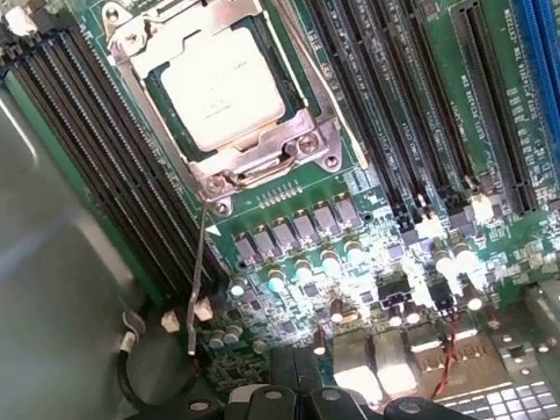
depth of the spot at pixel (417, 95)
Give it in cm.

Measured from the camera, the spot at pixel (417, 95) is 19.0 cm away.

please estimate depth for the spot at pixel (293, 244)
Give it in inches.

The spot at pixel (293, 244) sits 8.7 in from the camera.

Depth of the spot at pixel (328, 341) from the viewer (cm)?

The spot at pixel (328, 341) sits 24.7 cm from the camera.

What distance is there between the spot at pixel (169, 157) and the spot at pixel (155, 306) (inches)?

Going straight from the spot at pixel (169, 157) to the spot at pixel (155, 306) covers 3.4 in.

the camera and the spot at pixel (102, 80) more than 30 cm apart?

Nope.

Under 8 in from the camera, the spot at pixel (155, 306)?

Nope.

